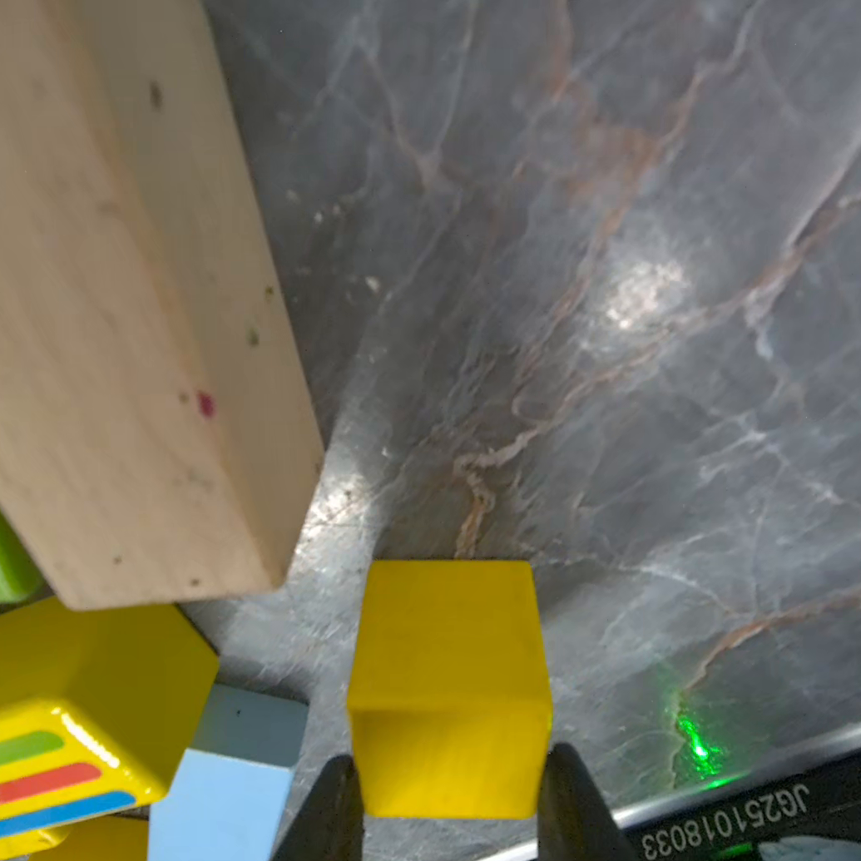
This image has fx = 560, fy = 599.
Do you know how wide the cube is (metres)? No need to be exact. Number only.
0.03
